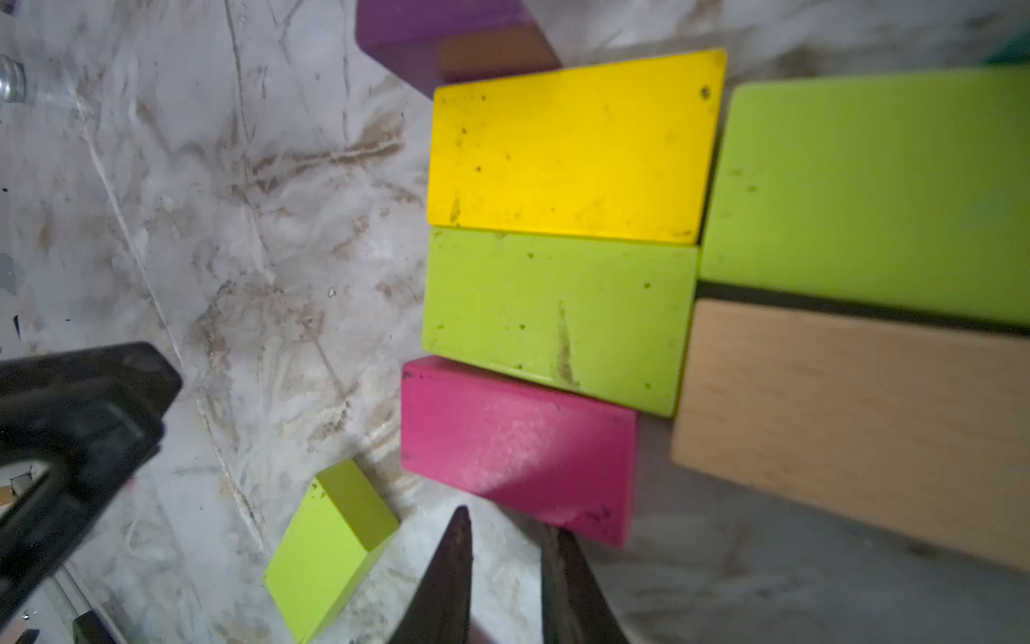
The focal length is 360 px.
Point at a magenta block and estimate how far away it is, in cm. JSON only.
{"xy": [531, 446], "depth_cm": 7.9}
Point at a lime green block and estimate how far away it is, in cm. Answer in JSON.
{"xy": [870, 197], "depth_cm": 5.2}
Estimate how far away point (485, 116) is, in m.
0.078
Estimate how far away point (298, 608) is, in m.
0.129
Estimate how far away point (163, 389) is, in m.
0.096
